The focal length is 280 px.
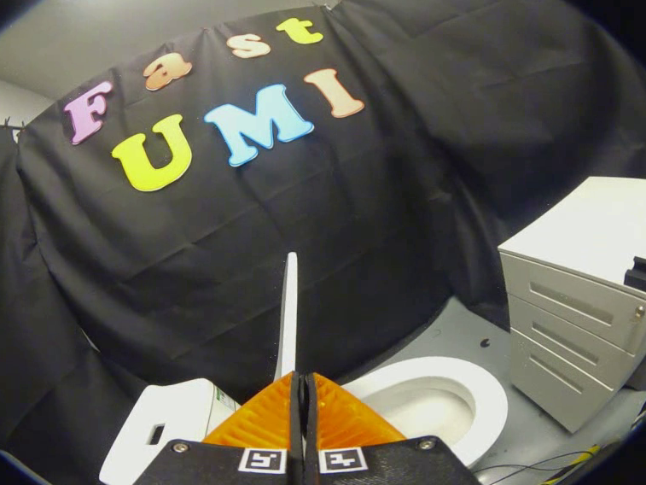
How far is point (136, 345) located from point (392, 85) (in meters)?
1.708

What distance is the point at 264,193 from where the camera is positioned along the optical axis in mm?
1021

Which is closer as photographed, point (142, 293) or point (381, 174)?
point (142, 293)

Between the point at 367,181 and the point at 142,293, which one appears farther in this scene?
the point at 367,181

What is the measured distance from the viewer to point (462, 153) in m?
1.041

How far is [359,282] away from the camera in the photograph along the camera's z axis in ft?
3.736

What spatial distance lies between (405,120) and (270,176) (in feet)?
2.255

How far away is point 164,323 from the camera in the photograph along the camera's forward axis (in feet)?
2.945

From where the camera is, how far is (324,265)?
42.72 inches

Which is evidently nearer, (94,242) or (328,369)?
(94,242)

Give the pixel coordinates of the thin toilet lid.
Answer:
(287, 314)

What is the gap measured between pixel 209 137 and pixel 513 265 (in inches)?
43.72

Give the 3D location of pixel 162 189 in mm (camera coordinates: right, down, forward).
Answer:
(-607, -240, 929)

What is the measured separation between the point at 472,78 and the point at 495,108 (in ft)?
0.565

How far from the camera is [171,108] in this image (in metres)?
0.942

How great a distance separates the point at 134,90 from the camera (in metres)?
0.891

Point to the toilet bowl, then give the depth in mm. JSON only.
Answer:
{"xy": [480, 400], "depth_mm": 326}

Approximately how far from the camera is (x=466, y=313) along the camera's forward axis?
1.204m

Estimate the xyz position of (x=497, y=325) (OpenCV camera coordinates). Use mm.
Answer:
(769, 399, 1002)
